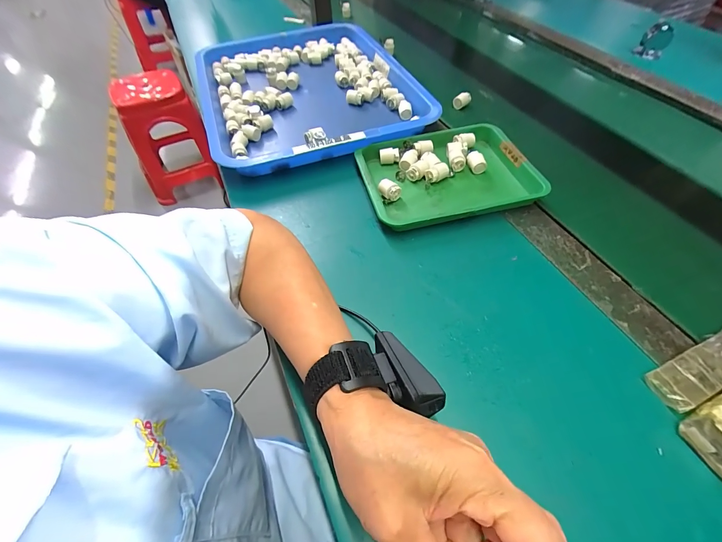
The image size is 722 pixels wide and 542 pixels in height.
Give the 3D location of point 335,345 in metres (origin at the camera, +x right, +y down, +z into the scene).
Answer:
(-0.017, 0.050, 0.219)

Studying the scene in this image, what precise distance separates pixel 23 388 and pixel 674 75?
41.97 inches

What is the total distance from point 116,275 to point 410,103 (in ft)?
1.628

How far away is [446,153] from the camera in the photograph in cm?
48.2

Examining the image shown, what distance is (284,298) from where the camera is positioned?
251 millimetres

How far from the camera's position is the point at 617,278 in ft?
1.144

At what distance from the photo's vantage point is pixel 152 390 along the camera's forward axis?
7.99 inches

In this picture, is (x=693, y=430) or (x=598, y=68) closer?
(x=693, y=430)

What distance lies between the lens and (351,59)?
0.626 m

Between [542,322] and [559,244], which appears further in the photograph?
[559,244]

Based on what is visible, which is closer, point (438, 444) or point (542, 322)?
point (438, 444)

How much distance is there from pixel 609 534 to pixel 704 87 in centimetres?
86.1

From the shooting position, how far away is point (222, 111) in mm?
538

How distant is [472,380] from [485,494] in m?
0.144

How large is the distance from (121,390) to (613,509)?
33.5 cm

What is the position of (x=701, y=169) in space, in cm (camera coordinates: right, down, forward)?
(74.9, -22.4, 71.7)

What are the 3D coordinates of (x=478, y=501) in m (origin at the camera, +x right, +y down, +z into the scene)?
(0.054, 0.106, 0.150)

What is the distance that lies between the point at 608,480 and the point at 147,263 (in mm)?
355

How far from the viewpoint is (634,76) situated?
0.621 meters

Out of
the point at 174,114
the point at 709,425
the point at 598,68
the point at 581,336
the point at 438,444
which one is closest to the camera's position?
the point at 438,444

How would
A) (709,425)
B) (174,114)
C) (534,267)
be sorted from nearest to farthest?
(709,425), (534,267), (174,114)

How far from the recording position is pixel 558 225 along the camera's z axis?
1.297 feet

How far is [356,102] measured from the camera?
550mm
